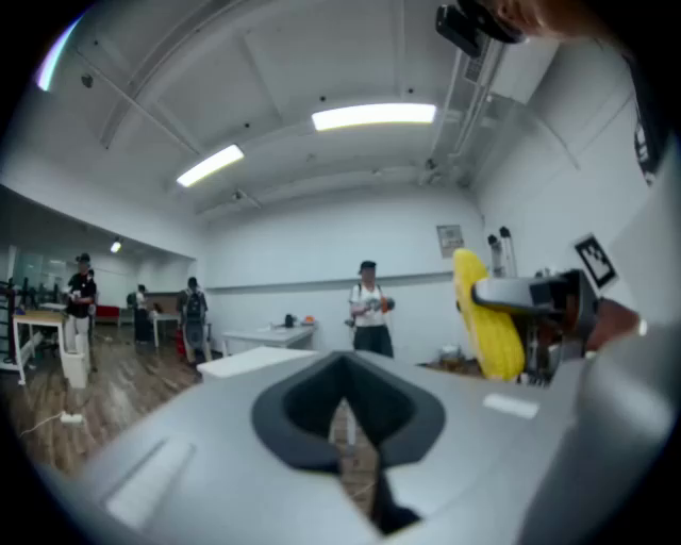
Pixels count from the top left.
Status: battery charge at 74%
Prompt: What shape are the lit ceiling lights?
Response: Long and rectangular

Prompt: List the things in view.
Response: There are several people, tables, ceiling lights, a yellow corn-like object, a black-and-white marker and gripper parts.

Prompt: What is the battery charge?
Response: The battery charge is 74%.

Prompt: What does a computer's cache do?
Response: A cache keeps frequently used data close at hand so it can be accessed faster.

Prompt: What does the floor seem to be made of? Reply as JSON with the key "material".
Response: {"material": "wood"}

Prompt: Is the point at column 230, row 208 more in the foreground than the corn cob at pixel column 487, row 324? True or false?
Response: false

